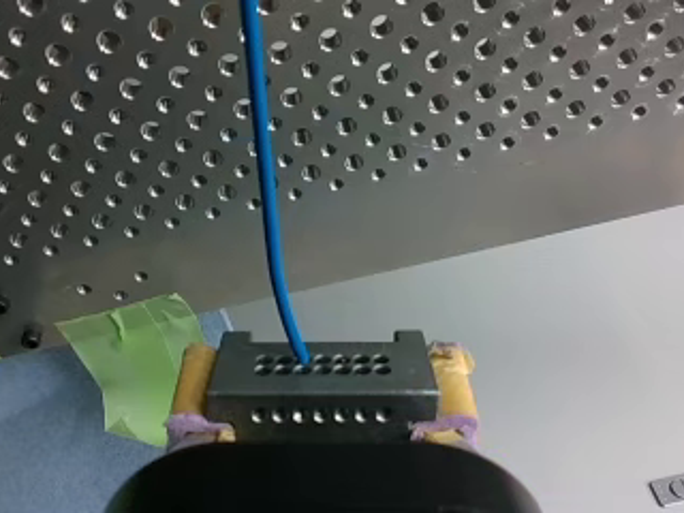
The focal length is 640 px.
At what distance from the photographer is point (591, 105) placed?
11.44 inches

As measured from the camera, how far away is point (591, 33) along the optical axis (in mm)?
266

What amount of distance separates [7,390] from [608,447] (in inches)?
21.55

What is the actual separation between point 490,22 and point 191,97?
0.397ft

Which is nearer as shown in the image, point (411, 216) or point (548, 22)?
point (548, 22)

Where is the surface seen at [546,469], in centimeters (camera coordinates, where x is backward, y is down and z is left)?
(-66.0, 21.7, -20.7)

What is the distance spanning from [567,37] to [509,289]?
231mm

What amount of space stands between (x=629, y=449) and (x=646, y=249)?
1.004 ft

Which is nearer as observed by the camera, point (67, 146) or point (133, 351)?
point (67, 146)

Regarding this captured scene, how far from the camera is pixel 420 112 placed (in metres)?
0.279

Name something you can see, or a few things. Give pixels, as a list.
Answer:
- black connector (313,396)
- blue cable (268,193)

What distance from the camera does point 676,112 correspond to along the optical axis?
0.303 m

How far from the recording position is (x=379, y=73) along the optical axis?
0.875 feet

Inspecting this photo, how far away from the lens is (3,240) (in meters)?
0.294

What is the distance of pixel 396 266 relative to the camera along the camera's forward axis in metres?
0.344

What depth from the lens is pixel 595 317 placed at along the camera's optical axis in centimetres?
49.0

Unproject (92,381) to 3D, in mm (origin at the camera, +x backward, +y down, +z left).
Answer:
(-393, 78, 155)

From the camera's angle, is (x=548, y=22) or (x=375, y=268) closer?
(x=548, y=22)
